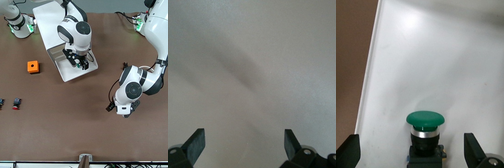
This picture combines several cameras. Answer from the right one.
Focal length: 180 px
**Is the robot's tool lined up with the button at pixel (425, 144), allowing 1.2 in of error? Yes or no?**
yes

